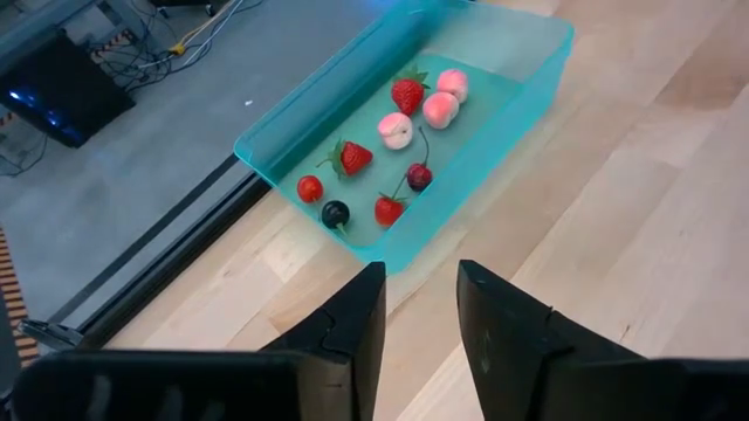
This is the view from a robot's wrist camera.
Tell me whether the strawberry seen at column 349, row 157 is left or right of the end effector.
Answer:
left
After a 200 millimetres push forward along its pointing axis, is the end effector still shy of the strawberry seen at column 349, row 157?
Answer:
yes
